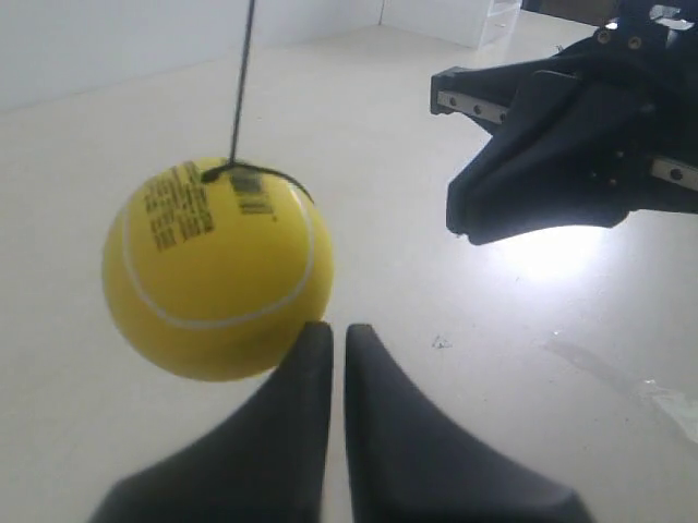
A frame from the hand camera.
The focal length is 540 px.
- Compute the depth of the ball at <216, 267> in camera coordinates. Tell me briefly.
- The ball at <216, 267> is at a depth of 12.2 cm.
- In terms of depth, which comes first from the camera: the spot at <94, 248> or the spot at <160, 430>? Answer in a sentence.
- In this photo, of the spot at <94, 248> and the spot at <160, 430>, the one closer to the camera is the spot at <160, 430>.
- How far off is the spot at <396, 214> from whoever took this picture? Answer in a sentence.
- The camera sees the spot at <396, 214> at a depth of 47.4 cm.
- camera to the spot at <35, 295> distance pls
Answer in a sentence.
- The estimated depth of the spot at <35, 295> from the camera is 32.7 cm.
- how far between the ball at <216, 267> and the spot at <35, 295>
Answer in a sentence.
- The straight-line distance between the ball at <216, 267> and the spot at <35, 295> is 26.0 cm.
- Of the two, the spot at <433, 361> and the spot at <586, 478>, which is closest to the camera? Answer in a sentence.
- Looking at the spot at <433, 361> and the spot at <586, 478>, the camera sits closer to the spot at <586, 478>.
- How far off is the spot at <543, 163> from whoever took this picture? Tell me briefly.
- The depth of the spot at <543, 163> is 18.6 cm.
